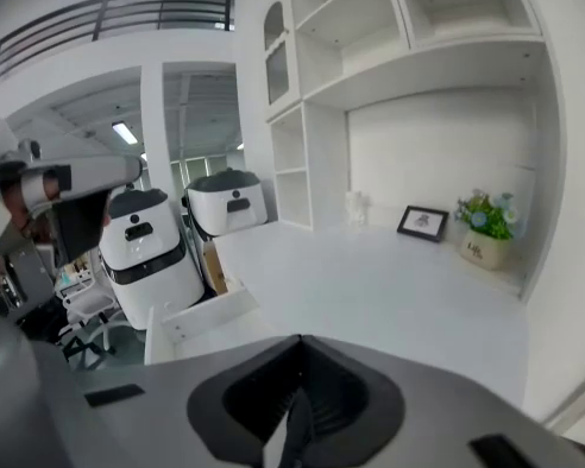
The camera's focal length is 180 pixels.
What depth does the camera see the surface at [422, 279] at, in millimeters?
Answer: 328 millimeters
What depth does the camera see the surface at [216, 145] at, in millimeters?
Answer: 4205 millimeters
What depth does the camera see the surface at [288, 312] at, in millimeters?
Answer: 310 millimeters
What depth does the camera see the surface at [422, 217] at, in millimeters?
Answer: 527 millimeters
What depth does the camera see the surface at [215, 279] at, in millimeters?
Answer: 969 millimeters
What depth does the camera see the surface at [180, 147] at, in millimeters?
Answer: 3804 millimeters
